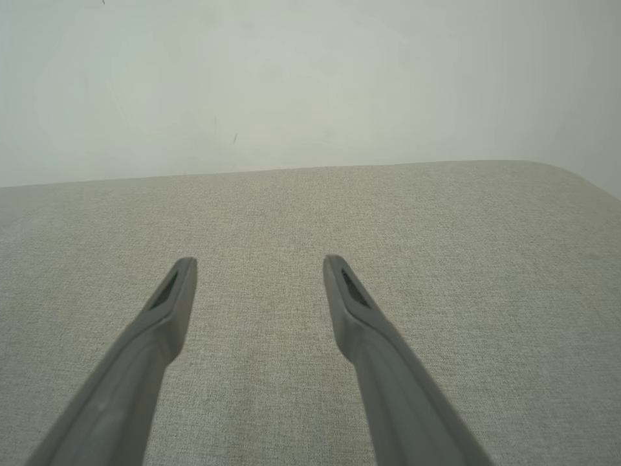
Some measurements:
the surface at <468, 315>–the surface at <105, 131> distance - 706 mm
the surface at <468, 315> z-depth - 231 mm
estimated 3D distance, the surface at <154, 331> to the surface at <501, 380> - 204 mm
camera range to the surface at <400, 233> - 307 mm
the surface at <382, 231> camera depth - 311 mm
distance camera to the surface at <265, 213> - 341 mm
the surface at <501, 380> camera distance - 193 mm
